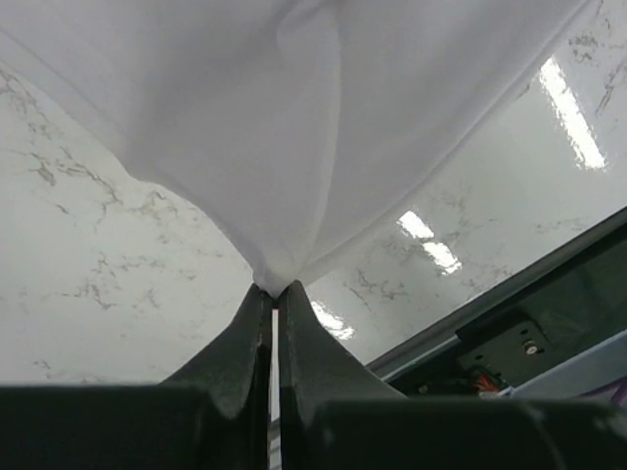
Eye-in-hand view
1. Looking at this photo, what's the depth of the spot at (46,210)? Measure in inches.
Its depth is about 10 inches.
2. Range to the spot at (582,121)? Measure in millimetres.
Its depth is about 301 millimetres.
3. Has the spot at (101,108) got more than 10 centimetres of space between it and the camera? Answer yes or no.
Yes.
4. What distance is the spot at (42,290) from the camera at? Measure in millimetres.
It's about 294 millimetres away.
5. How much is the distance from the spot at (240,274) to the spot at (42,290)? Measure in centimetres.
12 centimetres
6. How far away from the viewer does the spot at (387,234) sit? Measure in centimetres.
It's roughly 33 centimetres from the lens.
